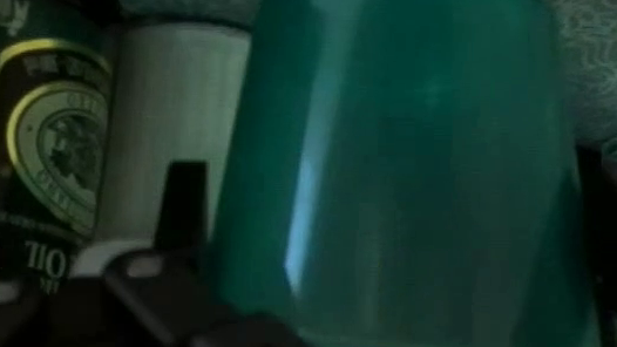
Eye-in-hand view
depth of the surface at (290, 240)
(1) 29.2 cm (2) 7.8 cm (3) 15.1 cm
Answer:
(3)
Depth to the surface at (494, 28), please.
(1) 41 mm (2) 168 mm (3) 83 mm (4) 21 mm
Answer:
(2)
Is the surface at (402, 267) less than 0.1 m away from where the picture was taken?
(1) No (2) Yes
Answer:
(1)
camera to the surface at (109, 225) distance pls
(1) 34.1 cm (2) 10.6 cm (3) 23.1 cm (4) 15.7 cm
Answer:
(3)
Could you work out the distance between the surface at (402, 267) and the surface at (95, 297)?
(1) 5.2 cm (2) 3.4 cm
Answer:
(1)
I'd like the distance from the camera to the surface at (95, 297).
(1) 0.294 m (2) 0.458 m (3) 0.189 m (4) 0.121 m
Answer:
(4)
